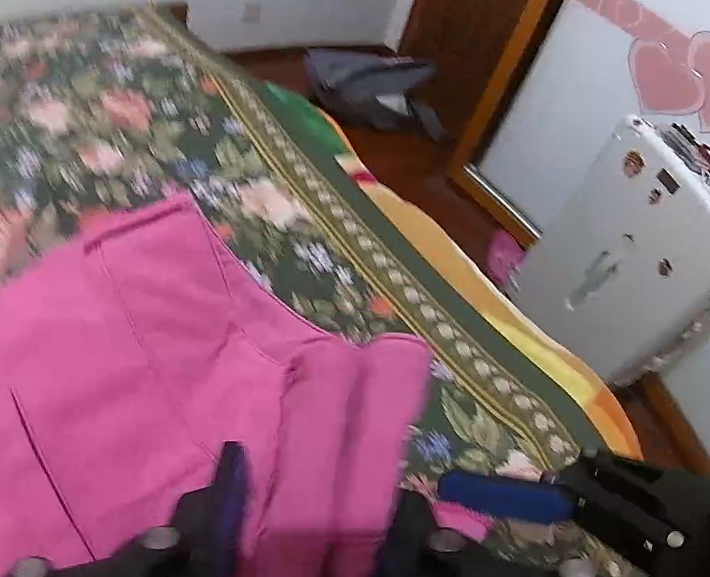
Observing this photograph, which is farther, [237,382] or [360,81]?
[360,81]

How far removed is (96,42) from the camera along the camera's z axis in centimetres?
39.5

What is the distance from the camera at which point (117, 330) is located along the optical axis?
0.134m

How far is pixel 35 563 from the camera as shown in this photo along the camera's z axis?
5.0 centimetres

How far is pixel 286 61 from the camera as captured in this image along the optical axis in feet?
5.995

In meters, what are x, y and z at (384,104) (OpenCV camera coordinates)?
(0.116, -0.653, 1.456)

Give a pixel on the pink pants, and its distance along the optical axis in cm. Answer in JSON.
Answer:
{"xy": [131, 372], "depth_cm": 12.9}

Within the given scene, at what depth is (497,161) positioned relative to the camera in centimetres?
131.7

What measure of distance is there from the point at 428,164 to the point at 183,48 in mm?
1147

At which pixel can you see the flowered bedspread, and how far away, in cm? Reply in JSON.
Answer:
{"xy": [31, 122], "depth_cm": 26.8}

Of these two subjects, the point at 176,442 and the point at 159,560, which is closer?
the point at 159,560

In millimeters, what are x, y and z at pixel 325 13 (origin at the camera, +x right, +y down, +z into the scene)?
(-99, -1317, 1797)

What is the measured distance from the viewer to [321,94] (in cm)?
142.0

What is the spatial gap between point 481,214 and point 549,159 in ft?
0.977

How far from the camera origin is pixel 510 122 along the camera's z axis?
122.1 centimetres

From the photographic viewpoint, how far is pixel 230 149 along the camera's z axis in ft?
1.191

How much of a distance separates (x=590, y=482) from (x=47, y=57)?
598 mm

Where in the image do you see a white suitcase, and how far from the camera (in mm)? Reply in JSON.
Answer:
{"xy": [638, 242], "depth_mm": 708}

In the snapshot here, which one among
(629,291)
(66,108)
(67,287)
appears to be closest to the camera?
(67,287)

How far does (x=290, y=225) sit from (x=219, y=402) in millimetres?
212
